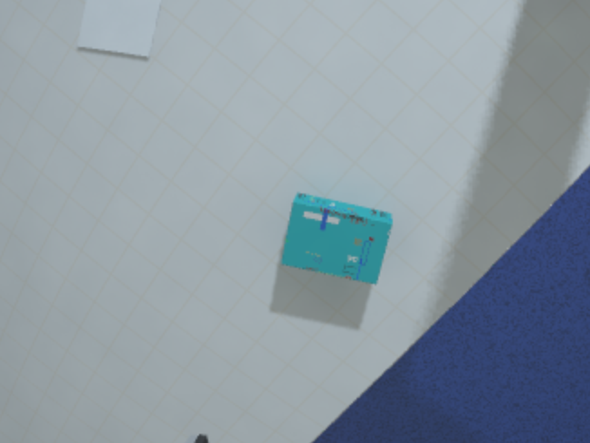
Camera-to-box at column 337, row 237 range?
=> roughly 42.5 cm
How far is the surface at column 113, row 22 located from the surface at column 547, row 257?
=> roughly 126.3 cm
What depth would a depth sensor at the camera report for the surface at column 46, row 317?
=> roughly 51.9 cm
